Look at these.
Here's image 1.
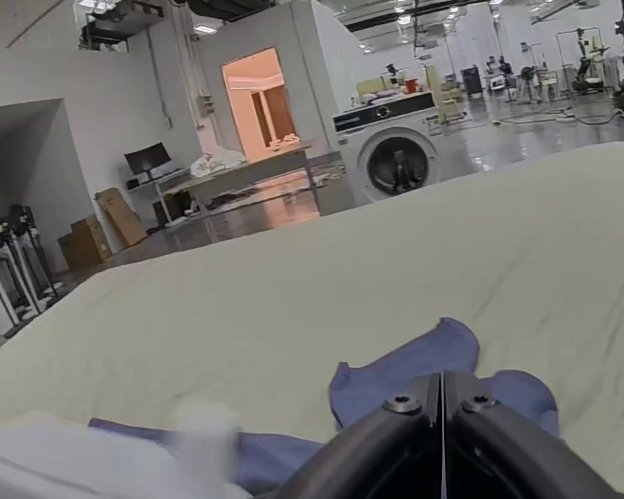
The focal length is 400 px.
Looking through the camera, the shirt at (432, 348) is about 43.7 cm away.
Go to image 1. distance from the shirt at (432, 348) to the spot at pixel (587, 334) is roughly 17.6 cm
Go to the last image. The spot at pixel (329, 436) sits 38.8 cm from the camera.
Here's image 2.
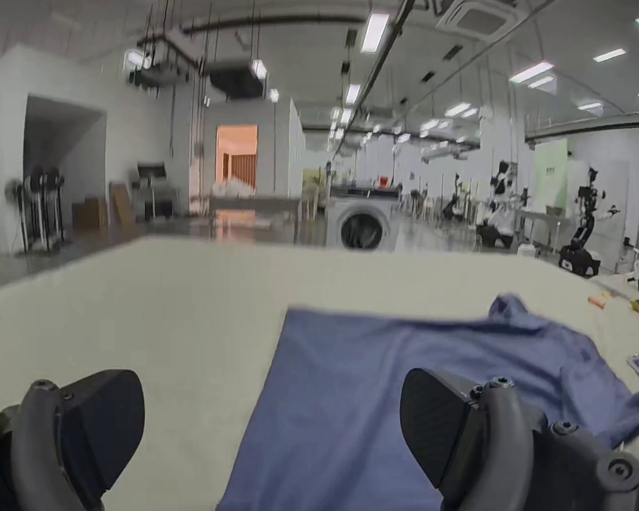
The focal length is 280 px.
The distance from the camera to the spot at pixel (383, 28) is 338.7 cm.
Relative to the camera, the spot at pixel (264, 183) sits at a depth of 701.0 cm.
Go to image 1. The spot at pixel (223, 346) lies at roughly 65.6 cm from the camera.
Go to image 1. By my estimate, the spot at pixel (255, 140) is 767.5 cm from the camera.
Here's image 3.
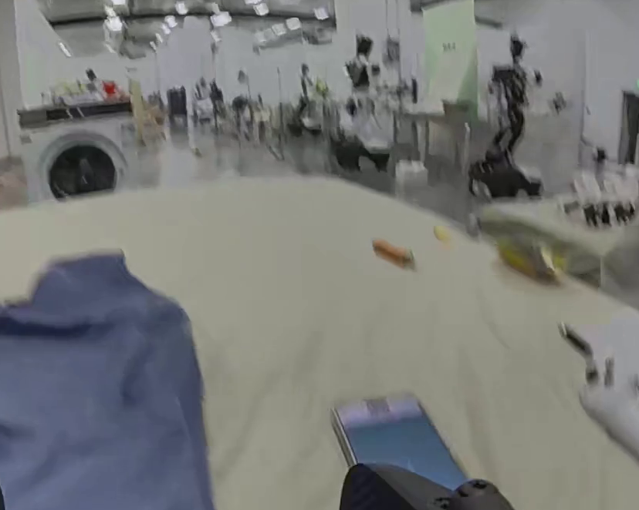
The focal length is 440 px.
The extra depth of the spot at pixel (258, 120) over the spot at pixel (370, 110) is 355.7 cm.
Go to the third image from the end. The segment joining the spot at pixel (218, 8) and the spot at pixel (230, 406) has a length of 698.3 cm.
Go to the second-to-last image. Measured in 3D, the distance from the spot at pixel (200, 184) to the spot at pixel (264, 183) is 176.1 cm.
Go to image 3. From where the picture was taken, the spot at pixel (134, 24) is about 712.8 cm away.
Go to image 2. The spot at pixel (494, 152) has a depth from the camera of 609.7 cm.
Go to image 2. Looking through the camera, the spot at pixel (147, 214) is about 534.8 cm away.
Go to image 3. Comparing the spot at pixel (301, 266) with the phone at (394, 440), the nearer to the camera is the phone at (394, 440).
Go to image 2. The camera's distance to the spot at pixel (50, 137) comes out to 381.0 cm.
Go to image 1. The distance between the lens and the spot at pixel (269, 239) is 119.2 cm.
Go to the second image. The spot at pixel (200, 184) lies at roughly 682.7 cm from the camera.
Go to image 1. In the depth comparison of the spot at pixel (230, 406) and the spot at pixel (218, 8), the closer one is the spot at pixel (230, 406).
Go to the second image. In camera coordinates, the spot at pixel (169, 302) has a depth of 55.9 cm.
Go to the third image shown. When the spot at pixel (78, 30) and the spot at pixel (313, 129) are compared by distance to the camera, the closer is the spot at pixel (78, 30).
